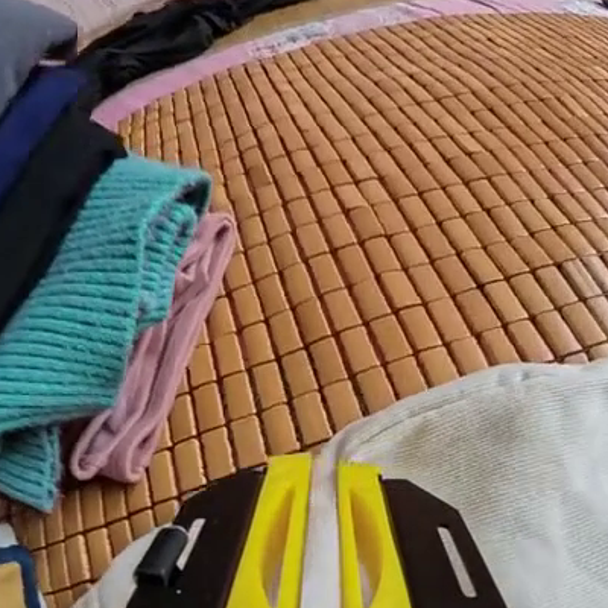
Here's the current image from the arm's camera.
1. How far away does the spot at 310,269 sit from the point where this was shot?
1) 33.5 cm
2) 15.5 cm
1)
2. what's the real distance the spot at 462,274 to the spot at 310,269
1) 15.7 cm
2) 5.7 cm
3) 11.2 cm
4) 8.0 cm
3)
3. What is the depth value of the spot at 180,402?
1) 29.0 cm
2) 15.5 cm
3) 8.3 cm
1)
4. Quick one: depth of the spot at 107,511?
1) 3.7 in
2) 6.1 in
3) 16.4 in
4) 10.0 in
4)
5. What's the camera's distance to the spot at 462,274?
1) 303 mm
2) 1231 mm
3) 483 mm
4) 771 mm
1)
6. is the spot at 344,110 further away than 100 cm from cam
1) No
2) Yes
1)
